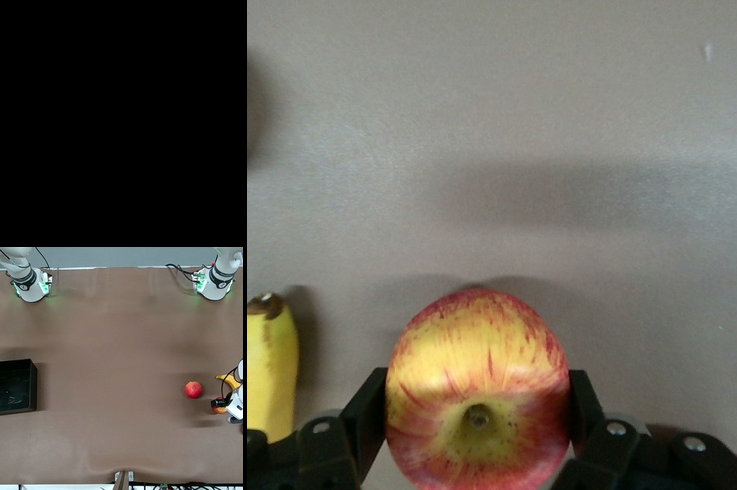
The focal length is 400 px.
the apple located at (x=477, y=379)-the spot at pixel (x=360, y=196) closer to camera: apple located at (x=477, y=379)
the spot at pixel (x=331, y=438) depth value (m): 0.107
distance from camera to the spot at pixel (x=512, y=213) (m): 0.187
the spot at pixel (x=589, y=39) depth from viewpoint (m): 0.176
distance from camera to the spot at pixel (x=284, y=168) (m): 0.182
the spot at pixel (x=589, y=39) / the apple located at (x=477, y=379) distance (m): 0.152
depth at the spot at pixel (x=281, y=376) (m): 0.168
